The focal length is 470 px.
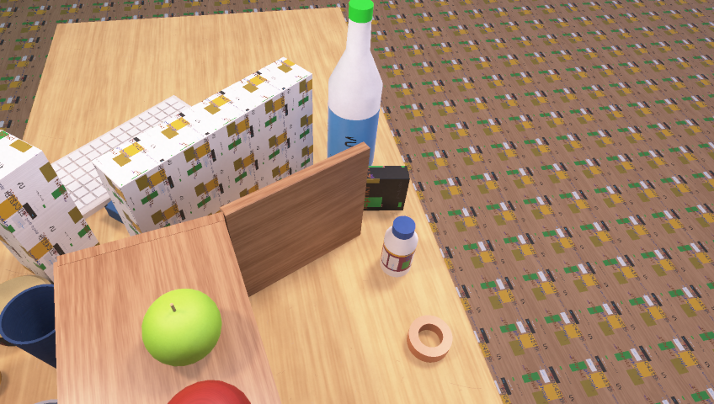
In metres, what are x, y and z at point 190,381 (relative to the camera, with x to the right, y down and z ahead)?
(-0.137, 0.148, 0.388)

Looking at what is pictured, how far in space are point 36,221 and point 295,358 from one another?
349 millimetres

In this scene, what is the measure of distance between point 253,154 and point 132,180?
0.585 ft

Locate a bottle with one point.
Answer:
(354, 87)

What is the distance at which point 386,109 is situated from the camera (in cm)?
216.0

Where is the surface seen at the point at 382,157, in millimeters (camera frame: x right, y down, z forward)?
(45, -78, 834)

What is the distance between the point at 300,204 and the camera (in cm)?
56.9

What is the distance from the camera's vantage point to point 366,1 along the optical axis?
57.8 centimetres

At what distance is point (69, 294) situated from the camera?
431 mm

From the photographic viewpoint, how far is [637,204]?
188.0 cm

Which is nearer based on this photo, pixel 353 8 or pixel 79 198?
pixel 353 8

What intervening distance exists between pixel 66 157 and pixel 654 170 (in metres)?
2.140

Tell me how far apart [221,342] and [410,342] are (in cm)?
27.1

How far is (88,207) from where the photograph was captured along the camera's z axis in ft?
2.321

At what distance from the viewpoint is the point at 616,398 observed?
137.9 cm

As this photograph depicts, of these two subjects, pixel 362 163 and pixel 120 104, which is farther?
pixel 120 104

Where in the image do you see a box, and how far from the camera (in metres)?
(214,151), 0.588 metres

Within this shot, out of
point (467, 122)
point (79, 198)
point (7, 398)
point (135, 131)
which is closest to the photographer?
point (7, 398)

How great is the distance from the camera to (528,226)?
5.811 feet
